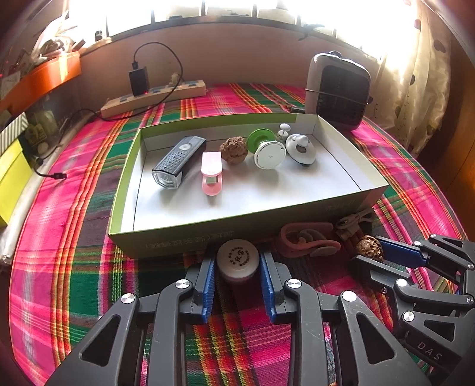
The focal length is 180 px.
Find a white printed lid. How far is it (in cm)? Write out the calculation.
Location: (237, 258)
Edges: (218, 268), (258, 252)
Size in the image = √((258 - 218)² + (268 - 252)²) = 43 px
Actual size ≈ 2.6 cm
Depth = focal length × actual size / size in the image = 180 × 2.6 / 43 = 10.9 cm
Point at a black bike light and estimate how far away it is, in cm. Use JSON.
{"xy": [178, 160], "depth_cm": 15.7}
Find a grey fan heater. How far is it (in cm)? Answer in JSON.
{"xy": [338, 89], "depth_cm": 21.8}
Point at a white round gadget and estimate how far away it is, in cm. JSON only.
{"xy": [300, 148], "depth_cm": 18.6}
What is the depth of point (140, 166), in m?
0.176
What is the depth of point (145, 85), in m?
0.311
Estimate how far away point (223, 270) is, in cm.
10.0
